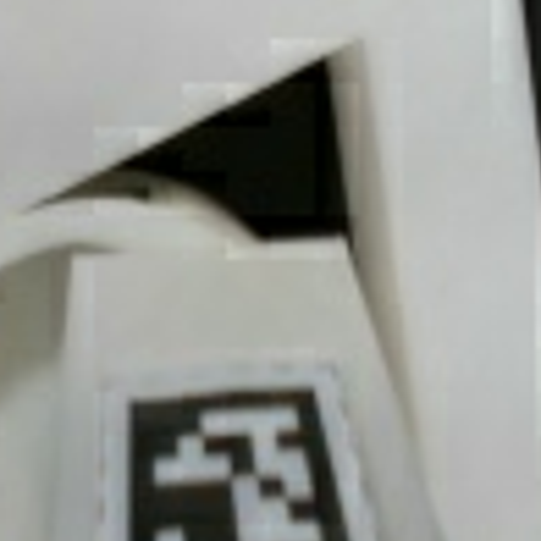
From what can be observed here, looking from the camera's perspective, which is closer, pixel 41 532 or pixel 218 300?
pixel 218 300

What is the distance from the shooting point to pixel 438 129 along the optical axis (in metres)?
0.118

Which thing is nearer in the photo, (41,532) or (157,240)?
(157,240)

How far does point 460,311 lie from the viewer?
12.0 centimetres

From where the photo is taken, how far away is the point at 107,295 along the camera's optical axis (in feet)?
0.330

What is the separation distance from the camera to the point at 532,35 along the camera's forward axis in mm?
149

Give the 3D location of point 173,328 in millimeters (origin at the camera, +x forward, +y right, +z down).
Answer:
(96, -11, 4)

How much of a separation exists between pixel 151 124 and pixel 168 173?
0.028m

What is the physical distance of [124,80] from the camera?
0.112m

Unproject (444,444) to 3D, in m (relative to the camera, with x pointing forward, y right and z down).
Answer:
(0.121, 0.024, 0.013)

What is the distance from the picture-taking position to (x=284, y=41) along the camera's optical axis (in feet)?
0.374

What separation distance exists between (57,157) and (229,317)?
2.9 cm

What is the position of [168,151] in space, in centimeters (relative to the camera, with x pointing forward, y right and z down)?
(14.1, -1.7, -1.1)

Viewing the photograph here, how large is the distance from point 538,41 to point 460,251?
40 mm

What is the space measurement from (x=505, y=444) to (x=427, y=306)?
16 mm

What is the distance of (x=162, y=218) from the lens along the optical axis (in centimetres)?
11.7

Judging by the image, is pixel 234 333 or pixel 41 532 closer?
pixel 234 333

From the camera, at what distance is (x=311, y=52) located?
0.115 metres

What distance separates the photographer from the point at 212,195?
14.4cm

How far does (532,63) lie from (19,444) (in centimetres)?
9.0
